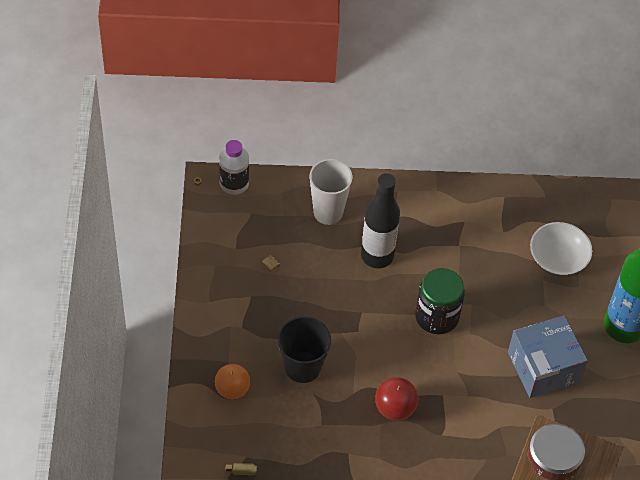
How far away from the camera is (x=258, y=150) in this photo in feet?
12.935

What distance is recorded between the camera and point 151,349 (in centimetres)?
363.9

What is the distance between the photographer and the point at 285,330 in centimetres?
280.7

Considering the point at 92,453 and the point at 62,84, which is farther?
the point at 62,84

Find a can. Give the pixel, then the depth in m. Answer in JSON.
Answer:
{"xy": [556, 452], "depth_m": 2.564}

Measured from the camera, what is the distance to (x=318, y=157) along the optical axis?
3.938m

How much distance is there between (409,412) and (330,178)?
1.561 ft

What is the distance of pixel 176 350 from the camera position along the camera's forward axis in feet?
9.423

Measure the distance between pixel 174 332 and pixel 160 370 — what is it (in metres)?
0.736

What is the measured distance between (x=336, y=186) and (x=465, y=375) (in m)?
0.424

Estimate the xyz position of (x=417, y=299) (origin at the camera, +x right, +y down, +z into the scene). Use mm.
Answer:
(170, 104, 2893)

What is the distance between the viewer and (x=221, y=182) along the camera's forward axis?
304.4 cm

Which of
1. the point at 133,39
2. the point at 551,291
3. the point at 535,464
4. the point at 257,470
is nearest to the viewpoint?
the point at 535,464

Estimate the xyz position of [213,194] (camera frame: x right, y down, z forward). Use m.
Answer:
(-0.195, -0.084, 3.053)

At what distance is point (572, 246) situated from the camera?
118.63 inches

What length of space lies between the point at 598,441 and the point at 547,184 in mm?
636

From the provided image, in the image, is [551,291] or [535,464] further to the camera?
[551,291]

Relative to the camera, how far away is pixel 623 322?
2862mm

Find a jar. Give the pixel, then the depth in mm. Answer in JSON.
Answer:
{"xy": [440, 301], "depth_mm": 2822}
